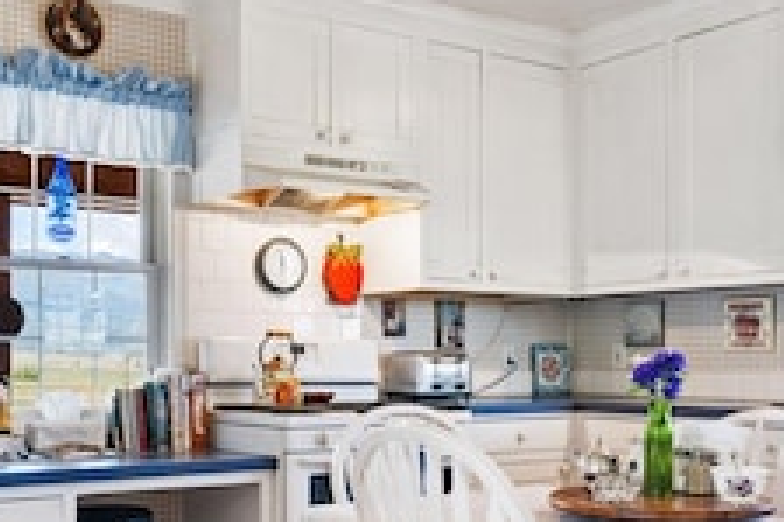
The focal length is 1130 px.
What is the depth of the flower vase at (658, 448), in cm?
242.0
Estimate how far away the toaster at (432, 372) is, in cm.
450.0
